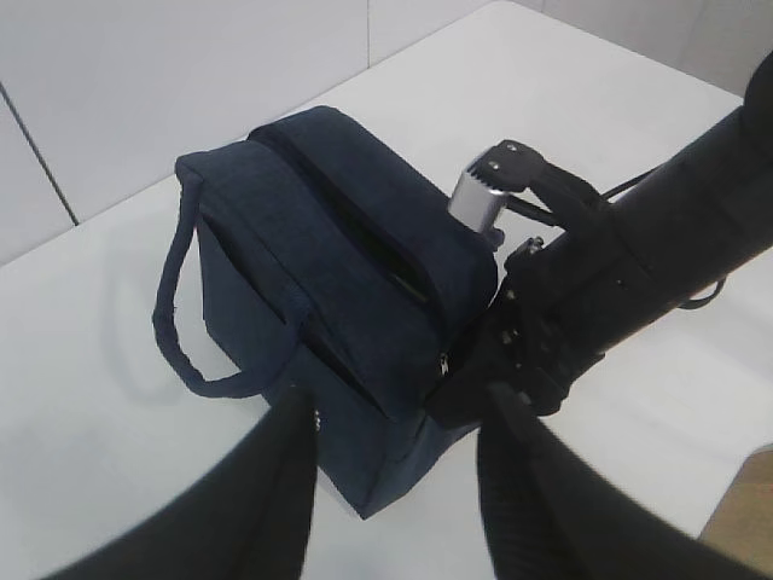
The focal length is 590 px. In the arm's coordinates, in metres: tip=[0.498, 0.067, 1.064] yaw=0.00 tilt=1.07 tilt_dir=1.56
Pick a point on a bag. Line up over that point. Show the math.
Bag: at (396, 406)
Spot straight below the gripper: below the picture
Error right in the picture ≈ 0.004 m
Error up in the picture ≈ 0.091 m
Picture right, in the arm's axes = (cos(yaw), sin(yaw)) = (cos(0.00), sin(0.00)) = (1.000, 0.000)
Picture up, in the arm's axes = (-sin(yaw), cos(yaw)) = (0.000, 1.000)
Move = error right × picture right + error up × picture up = 0.004 × (1.000, 0.000) + 0.091 × (0.000, 1.000) = (0.004, 0.091) m
Goal = tip + move = (0.498, 0.067) + (0.004, 0.091) = (0.502, 0.158) m
Distance to move = √(0.004² + 0.091²) = 0.091 m
Lined up to begin with (within 0.02 m)? 0.091 ≥ 0.02, so no
